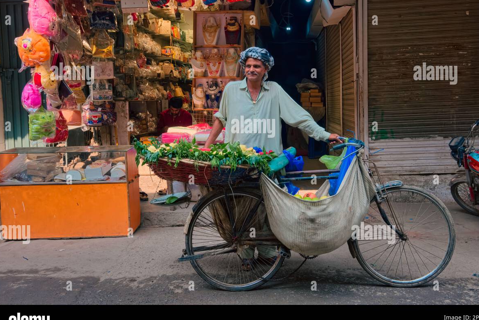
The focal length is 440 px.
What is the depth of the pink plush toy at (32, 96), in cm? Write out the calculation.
Opposite edges: (30, 80), (30, 113)
Physical size ≈ 41.0 cm
Size in the image = 113 − 80 = 33 px
Depth = focal length × physical size / size in the image = 440 × 41.0 / 33 = 546.7 cm
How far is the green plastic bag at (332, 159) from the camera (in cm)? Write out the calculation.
Opposite edges: (319, 160), (346, 149)
Physical size ≈ 25.1 cm
Size in the image = √((346 − 319)² + (160 − 149)²) = 29 px
Depth = focal length × physical size / size in the image = 440 × 25.1 / 29 = 380.8 cm
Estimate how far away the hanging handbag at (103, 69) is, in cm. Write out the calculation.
Opposite edges: (93, 70), (113, 70)
Physical size ≈ 31.9 cm
Size in the image = 113 − 93 = 20 px
Depth = focal length × physical size / size in the image = 440 × 31.9 / 20 = 701.8 cm
